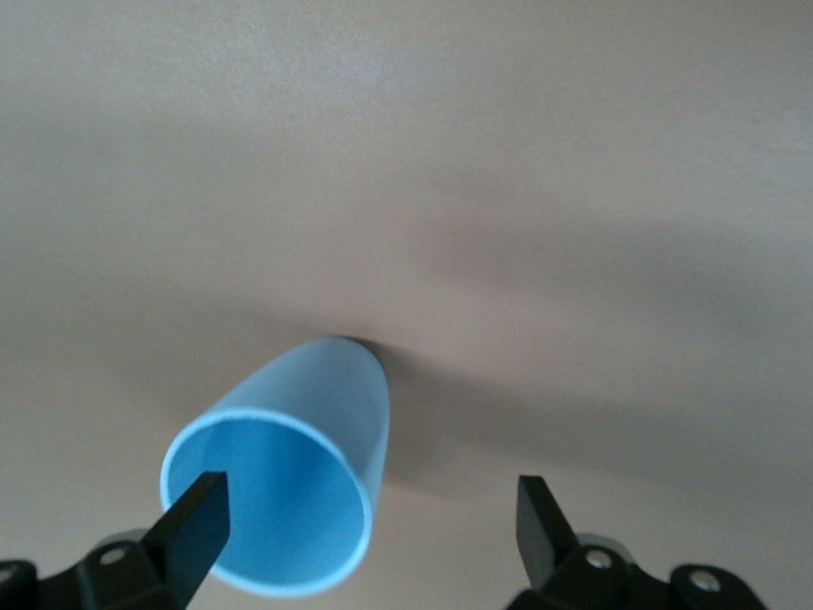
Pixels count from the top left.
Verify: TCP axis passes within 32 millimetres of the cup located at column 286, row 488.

no

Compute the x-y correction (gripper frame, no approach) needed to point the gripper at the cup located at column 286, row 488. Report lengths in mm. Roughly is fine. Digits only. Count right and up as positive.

[-47, -34]

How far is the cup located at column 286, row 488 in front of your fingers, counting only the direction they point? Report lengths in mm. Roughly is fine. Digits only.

65

